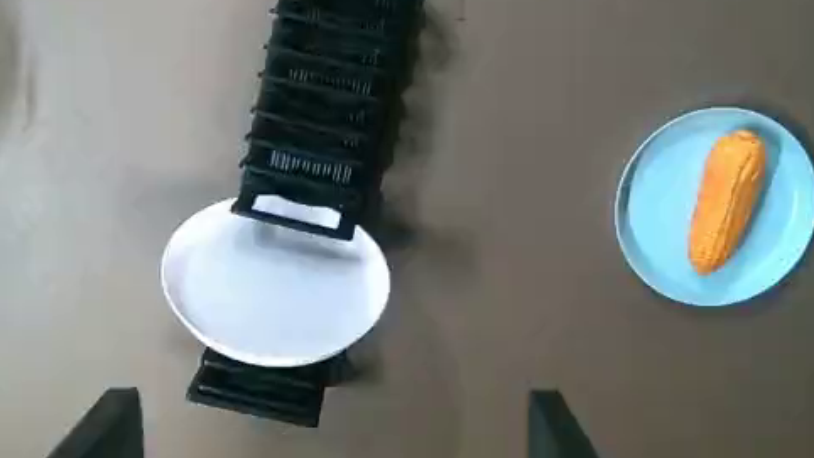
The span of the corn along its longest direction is 0.13 metres.
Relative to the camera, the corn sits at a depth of 0.56 metres.
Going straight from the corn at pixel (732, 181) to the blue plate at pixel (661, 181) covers 0.06 metres.
